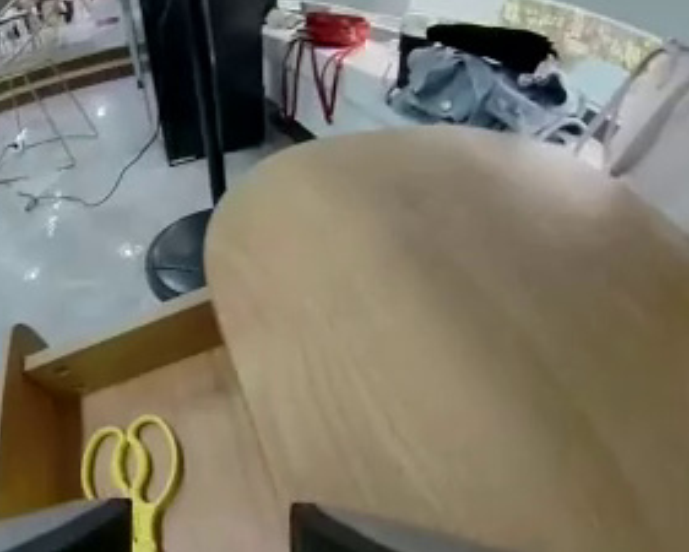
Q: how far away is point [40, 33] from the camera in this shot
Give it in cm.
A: 257.5 cm
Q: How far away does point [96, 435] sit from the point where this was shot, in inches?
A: 9.1 in
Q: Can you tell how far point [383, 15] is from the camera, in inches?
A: 44.5 in
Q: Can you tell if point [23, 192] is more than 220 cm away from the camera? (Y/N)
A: N
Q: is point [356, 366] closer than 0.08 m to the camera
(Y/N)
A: N
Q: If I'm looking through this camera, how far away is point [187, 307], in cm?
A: 26.6 cm
